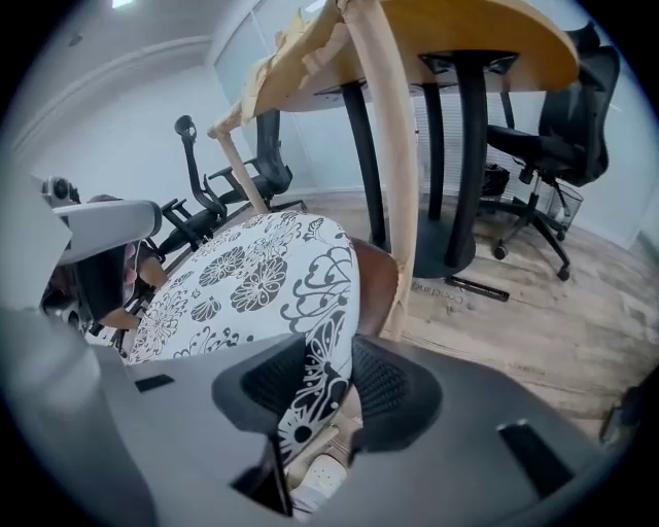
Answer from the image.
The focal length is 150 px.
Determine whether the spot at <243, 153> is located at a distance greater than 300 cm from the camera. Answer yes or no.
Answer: no
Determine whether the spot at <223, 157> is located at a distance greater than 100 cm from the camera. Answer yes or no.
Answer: yes
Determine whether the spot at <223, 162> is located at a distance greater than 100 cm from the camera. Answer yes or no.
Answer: yes
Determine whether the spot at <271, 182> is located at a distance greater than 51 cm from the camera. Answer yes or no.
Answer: yes
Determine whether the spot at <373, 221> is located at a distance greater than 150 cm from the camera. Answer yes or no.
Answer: no
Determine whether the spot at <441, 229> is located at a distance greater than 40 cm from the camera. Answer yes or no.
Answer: yes
